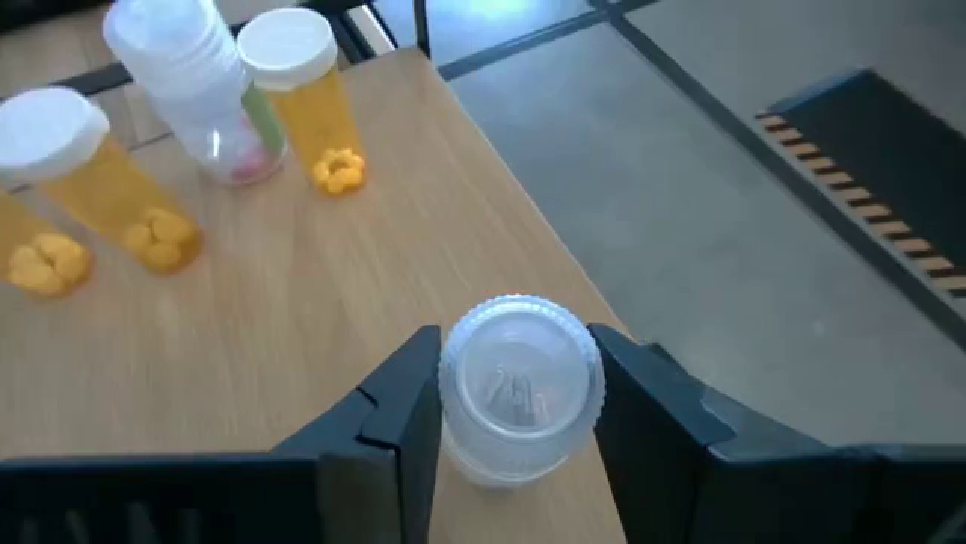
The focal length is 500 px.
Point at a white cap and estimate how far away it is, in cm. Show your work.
Position in the image: (287, 40)
Opposite edges: (247, 63), (331, 30)
Size in pixels = √((331 - 247)² + (63 - 30)²) = 90 px
Physical size ≈ 2.4 cm
Depth = focal length · physical size / size in pixels = 500 · 2.4 / 90 = 13.3 cm
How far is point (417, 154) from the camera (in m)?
0.193
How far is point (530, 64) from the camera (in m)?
1.654
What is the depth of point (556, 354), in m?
0.094
